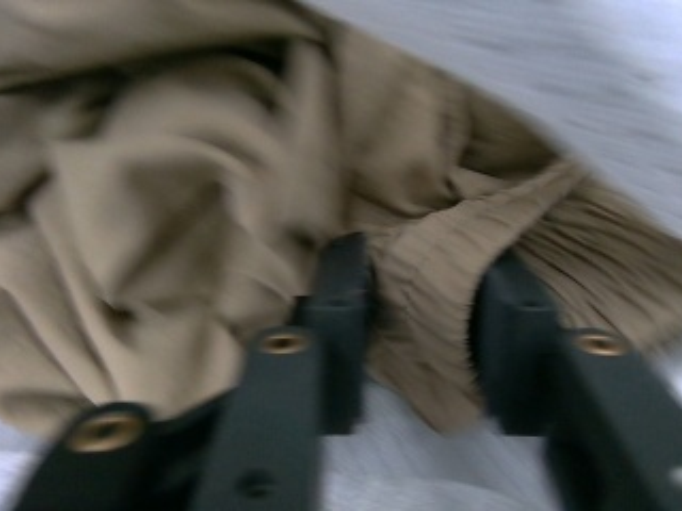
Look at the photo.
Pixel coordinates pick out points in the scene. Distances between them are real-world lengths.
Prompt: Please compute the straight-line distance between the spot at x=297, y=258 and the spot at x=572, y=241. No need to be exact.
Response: Approximately 3 in

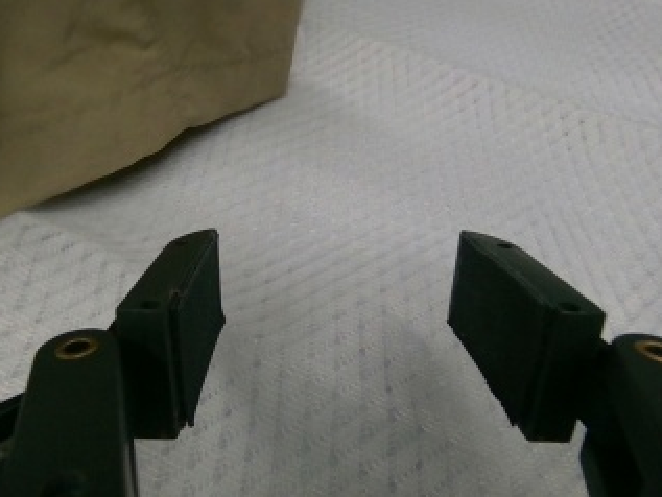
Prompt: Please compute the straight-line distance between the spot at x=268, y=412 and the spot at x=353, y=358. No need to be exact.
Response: Approximately 1 in

